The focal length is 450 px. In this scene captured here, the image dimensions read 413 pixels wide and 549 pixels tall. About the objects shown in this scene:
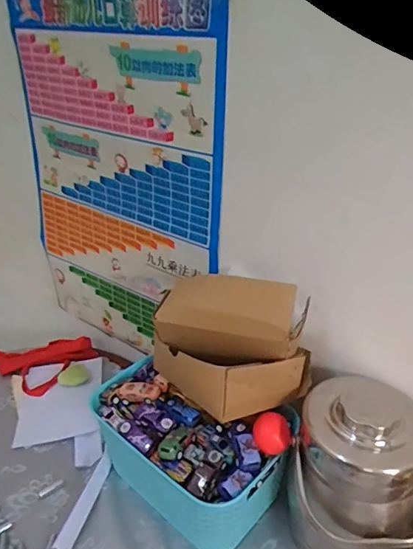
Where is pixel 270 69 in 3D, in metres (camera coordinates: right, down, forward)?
(0.083, -0.264, 0.578)

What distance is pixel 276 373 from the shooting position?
0.56m

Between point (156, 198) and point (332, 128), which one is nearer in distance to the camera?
point (332, 128)

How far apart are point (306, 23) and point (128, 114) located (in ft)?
0.94

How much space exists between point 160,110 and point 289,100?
181 millimetres

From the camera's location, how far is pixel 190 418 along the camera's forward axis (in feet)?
2.07

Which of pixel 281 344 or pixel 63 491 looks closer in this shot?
pixel 281 344

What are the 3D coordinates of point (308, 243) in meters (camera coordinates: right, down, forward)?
(0.152, -0.046, 0.668)

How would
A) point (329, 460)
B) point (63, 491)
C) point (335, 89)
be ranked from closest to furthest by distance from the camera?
point (329, 460) → point (335, 89) → point (63, 491)

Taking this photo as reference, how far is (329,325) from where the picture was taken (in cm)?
65.4

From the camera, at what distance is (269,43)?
0.56 m

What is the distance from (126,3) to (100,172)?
0.904 feet

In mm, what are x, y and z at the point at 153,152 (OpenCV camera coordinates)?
(-82, -188, 688)

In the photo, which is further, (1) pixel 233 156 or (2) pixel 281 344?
(1) pixel 233 156

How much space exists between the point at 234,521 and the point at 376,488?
18.6 cm

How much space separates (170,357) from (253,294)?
191 millimetres

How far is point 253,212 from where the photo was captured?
25.82 inches

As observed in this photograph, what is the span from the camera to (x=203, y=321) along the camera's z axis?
553 millimetres

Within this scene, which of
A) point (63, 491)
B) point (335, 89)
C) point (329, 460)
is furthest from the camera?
point (63, 491)

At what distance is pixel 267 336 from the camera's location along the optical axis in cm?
54.3

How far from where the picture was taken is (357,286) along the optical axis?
66.4cm

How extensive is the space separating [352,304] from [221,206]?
0.792 feet

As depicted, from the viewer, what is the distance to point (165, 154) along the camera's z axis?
676 mm
